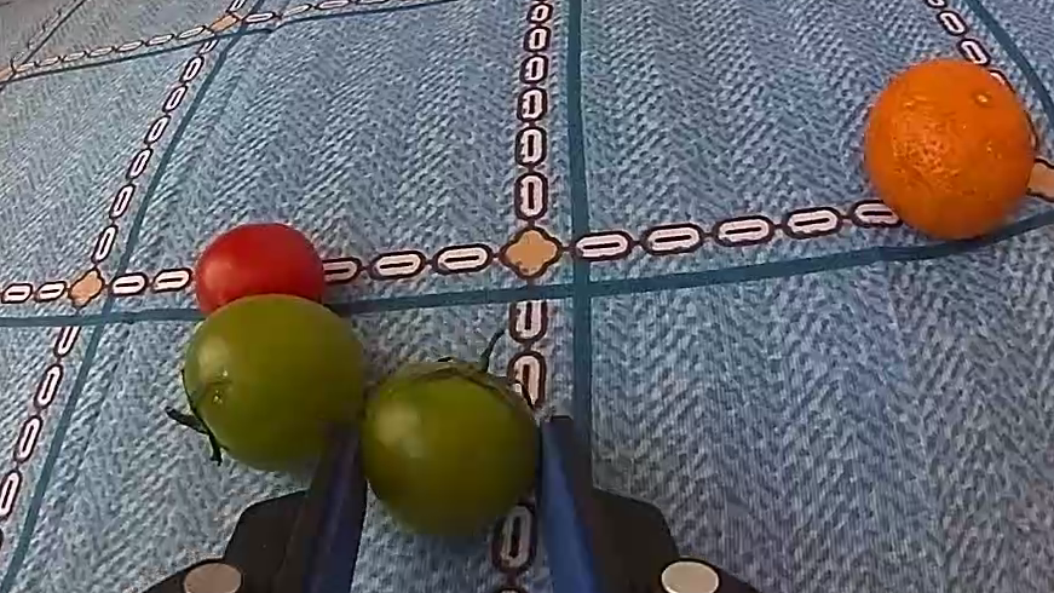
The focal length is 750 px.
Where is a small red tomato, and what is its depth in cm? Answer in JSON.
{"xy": [261, 266], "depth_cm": 15.6}
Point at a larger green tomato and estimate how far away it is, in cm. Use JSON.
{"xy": [274, 381], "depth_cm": 12.8}
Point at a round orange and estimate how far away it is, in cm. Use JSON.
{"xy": [951, 145], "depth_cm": 12.0}
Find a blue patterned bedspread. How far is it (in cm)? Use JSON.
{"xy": [761, 421], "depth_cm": 12.6}
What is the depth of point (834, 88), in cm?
17.0
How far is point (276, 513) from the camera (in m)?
0.10
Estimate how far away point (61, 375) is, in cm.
17.7
